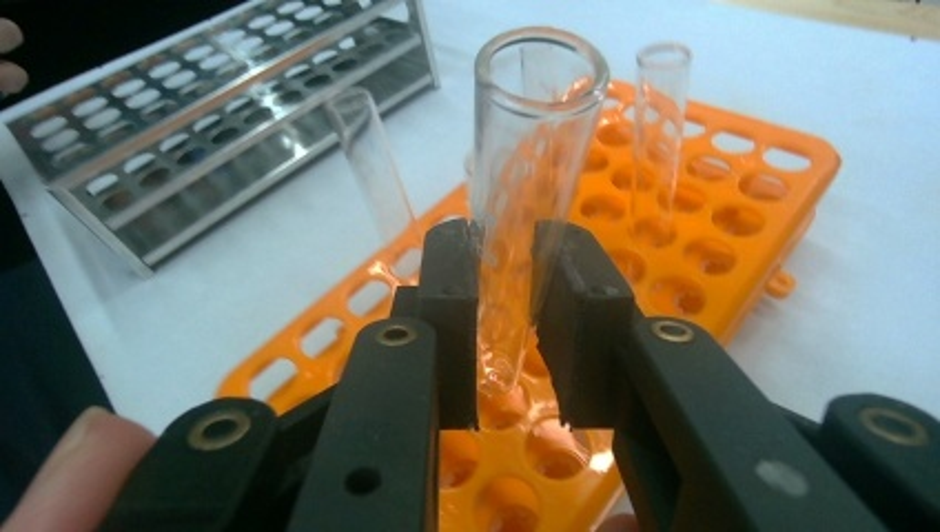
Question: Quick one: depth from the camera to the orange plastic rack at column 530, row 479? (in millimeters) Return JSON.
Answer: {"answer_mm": 134}

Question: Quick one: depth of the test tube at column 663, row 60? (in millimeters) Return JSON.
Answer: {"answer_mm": 138}

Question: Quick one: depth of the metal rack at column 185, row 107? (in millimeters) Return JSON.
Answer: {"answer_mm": 257}

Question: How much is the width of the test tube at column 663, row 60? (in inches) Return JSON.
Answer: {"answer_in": 0.5}

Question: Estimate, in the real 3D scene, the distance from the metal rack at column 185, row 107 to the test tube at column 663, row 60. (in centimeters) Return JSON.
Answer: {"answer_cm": 24.1}

